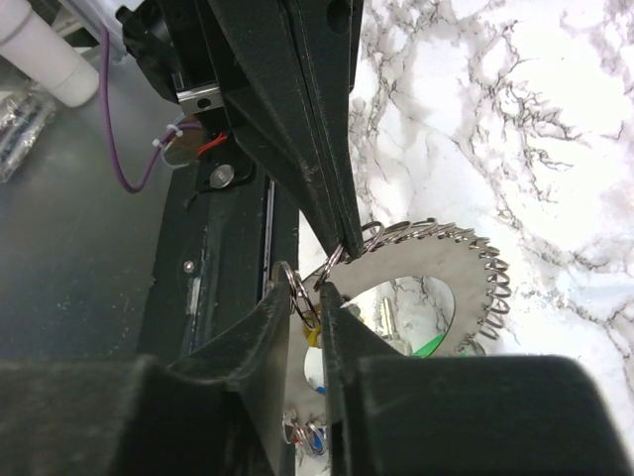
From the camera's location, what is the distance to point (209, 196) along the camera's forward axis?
16.18 inches

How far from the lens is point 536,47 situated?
337mm

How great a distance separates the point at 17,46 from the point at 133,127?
0.199 meters

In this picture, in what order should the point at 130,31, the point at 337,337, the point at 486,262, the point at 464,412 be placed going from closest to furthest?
the point at 464,412
the point at 337,337
the point at 486,262
the point at 130,31

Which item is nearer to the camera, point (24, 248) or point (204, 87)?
point (204, 87)

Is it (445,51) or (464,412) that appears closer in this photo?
(464,412)

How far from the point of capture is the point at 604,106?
28.8cm

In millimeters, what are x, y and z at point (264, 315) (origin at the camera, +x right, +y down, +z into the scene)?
(-15, 21, 107)

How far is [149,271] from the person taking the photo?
0.395 meters

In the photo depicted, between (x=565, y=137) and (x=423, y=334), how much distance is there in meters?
0.183

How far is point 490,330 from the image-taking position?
24.3 cm

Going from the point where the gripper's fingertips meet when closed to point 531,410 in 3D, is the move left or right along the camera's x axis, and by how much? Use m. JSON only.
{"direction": "right", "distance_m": 0.023}

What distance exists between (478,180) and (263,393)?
0.273m

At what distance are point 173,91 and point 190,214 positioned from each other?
0.121m

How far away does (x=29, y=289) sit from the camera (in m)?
0.464

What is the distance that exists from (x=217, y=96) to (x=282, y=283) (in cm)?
8.7

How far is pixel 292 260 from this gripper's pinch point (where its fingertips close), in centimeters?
19.0

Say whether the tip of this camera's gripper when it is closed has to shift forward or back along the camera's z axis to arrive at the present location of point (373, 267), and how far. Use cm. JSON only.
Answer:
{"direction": "forward", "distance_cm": 1.9}

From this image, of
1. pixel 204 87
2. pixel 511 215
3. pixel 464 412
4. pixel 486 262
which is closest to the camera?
pixel 464 412

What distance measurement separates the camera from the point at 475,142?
0.317 metres

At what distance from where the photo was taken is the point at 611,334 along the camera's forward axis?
22.5cm

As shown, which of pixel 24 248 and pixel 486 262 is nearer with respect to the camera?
pixel 486 262

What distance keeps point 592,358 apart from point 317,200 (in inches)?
7.88

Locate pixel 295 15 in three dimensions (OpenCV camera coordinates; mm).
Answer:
(-7, -66, 114)

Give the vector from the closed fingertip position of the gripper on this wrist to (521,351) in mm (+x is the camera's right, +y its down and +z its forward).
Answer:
(131, 49, 90)

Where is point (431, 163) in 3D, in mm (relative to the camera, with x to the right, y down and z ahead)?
(94, -64, 326)

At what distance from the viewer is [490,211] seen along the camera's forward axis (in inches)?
11.28
